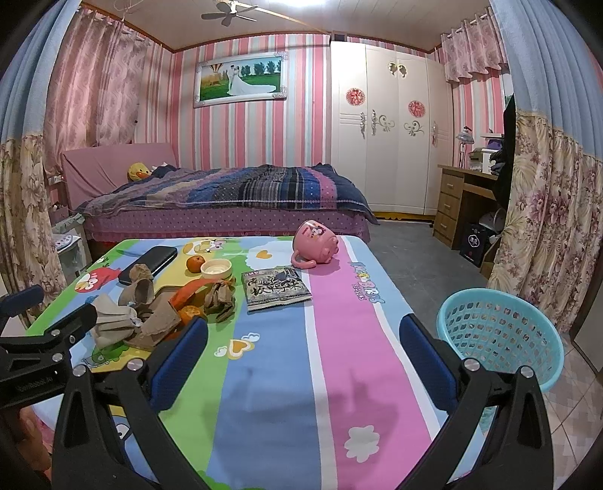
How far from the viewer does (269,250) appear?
0.52m

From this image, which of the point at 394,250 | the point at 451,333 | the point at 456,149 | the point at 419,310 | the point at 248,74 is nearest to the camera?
the point at 451,333

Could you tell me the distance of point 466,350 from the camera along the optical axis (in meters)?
0.36

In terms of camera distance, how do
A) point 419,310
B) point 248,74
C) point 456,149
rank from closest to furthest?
point 419,310 → point 456,149 → point 248,74

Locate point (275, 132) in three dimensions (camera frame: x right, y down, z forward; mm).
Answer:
(-362, -1545, 2833)

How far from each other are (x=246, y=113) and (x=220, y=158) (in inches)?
28.96

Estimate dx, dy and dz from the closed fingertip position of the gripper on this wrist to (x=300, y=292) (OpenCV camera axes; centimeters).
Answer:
(-0.3, 3.3, 22.6)

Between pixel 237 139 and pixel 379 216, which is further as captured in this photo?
pixel 237 139

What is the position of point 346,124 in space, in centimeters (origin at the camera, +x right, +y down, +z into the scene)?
(48.1, -133.7, 225.0)

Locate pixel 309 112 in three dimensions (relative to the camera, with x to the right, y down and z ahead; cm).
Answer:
(9.7, -179.8, 272.9)

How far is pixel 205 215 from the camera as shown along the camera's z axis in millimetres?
1206

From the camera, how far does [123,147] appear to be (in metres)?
1.79

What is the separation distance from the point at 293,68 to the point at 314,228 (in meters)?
3.12

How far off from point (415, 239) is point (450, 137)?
5.028 feet

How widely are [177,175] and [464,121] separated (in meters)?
3.50

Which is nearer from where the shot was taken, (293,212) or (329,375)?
(329,375)

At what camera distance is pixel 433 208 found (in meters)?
2.57

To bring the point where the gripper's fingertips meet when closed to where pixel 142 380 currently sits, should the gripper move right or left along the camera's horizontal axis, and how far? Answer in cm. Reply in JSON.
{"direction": "left", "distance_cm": 5.6}

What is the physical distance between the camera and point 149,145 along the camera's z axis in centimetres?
228.1

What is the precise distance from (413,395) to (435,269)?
1.54 m

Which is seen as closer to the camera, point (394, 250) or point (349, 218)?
point (349, 218)

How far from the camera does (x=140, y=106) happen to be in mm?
1966

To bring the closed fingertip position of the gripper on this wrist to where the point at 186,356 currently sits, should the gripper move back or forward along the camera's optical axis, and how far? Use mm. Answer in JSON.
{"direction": "back", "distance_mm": 46}

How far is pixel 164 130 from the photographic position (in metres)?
2.67

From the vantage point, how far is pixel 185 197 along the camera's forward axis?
121.0 centimetres

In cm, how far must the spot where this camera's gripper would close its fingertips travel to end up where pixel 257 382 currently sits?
14.8

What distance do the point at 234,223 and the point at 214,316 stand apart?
0.97 metres
